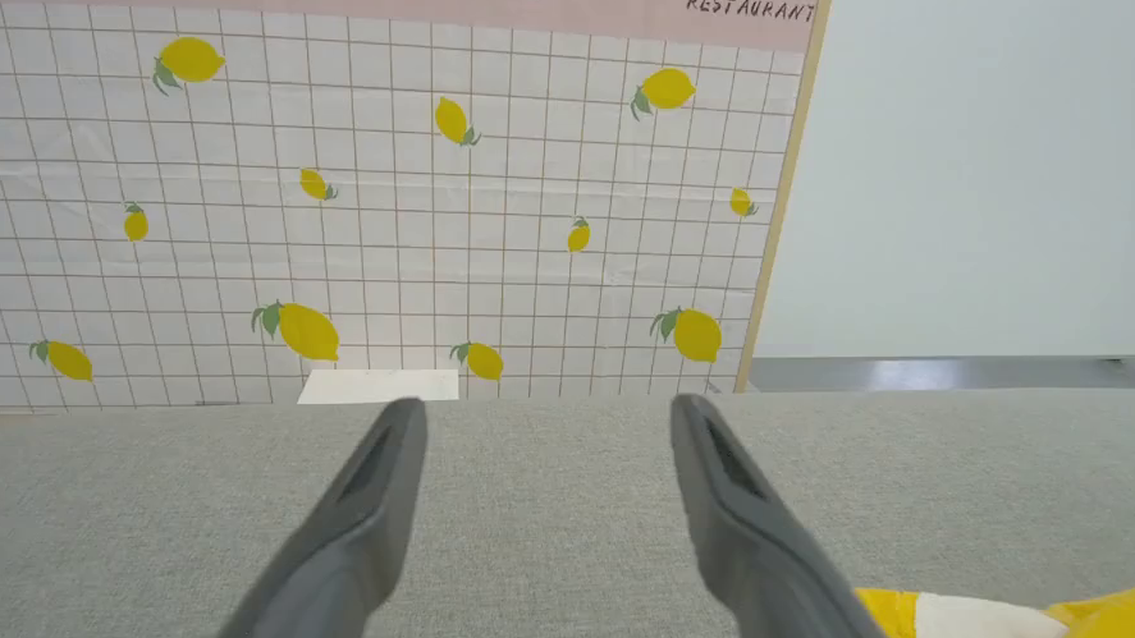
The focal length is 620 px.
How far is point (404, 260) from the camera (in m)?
0.875
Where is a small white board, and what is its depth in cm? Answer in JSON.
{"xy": [337, 384], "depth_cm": 90.8}
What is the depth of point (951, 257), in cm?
118.3
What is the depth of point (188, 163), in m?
0.784
